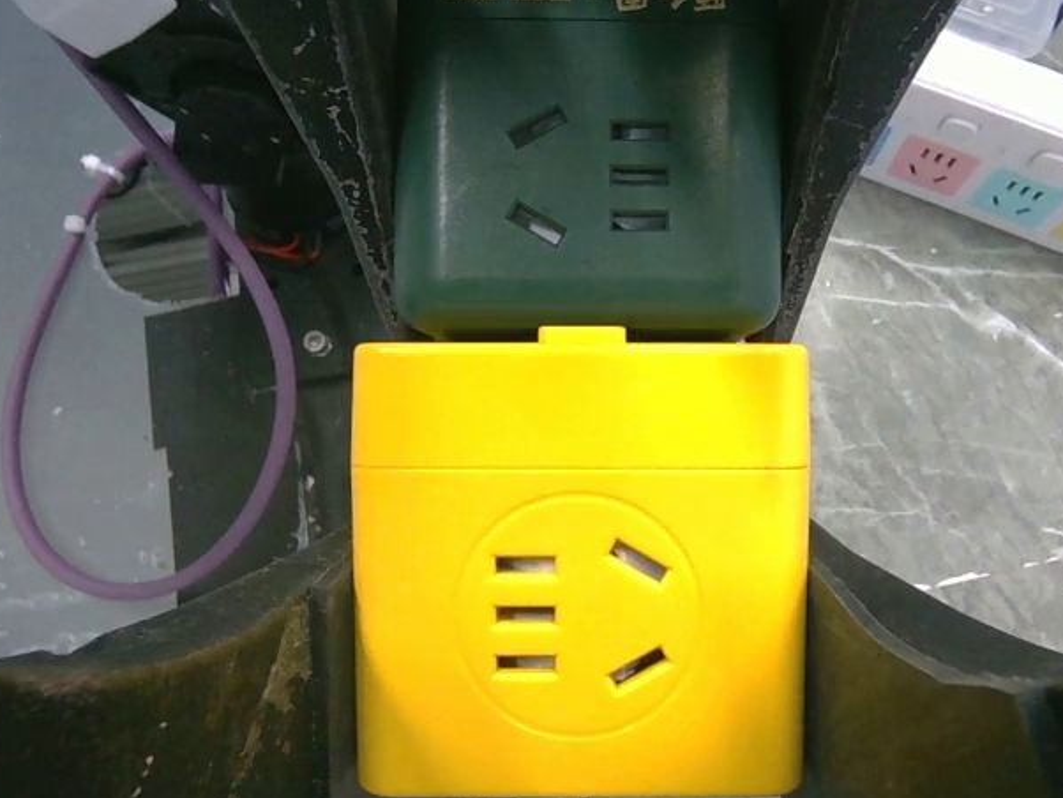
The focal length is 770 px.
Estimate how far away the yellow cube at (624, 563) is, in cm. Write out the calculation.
True span ≈ 5.8 cm
Opposite edges: (355, 563), (806, 563)
Apparent span = 806 − 355 = 451 px
Distance from the camera = focal length × true span / apparent span = 770 × 5.8 / 451 = 9.9 cm
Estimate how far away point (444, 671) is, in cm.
9.6
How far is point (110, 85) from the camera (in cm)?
25.4
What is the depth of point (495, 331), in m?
0.108
